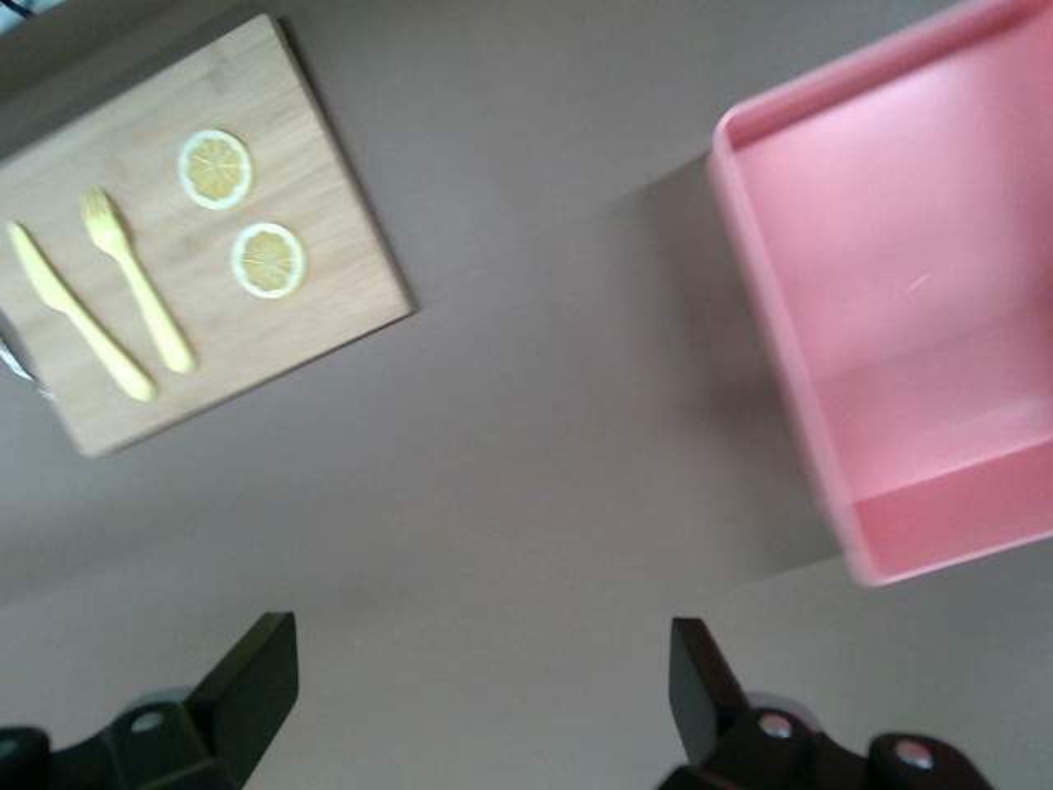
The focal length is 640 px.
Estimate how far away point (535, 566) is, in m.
0.555
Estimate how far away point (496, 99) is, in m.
0.471
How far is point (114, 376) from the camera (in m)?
0.533
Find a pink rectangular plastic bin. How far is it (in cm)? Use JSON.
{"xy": [882, 181], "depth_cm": 45.6}
